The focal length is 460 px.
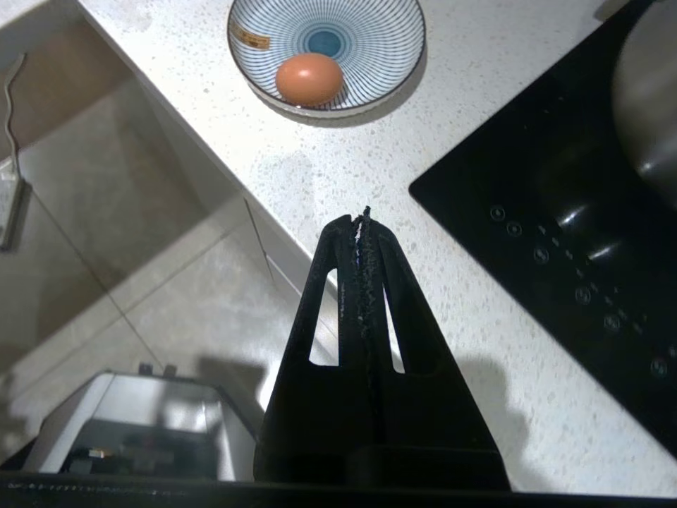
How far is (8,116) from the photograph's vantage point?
1367 mm

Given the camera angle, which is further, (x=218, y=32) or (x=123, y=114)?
(x=123, y=114)

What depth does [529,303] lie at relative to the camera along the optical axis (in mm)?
374

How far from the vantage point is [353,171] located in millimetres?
407

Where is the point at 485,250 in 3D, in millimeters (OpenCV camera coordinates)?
(121, -3, 384)

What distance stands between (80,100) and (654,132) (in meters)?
1.546

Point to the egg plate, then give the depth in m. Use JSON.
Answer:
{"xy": [366, 29], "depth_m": 0.438}

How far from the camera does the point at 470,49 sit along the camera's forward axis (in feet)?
1.493

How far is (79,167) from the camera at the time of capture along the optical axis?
4.341 ft

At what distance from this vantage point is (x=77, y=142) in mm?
1350

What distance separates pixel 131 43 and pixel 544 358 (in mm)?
475

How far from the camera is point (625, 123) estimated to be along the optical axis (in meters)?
0.389

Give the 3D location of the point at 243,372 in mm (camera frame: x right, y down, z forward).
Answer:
(-251, 310, 1164)

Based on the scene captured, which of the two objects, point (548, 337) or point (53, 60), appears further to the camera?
point (53, 60)

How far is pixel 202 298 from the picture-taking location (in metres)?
1.225

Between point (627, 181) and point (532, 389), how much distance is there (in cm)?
20.4

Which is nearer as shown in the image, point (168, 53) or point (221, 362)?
point (168, 53)

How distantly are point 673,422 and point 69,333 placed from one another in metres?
1.284
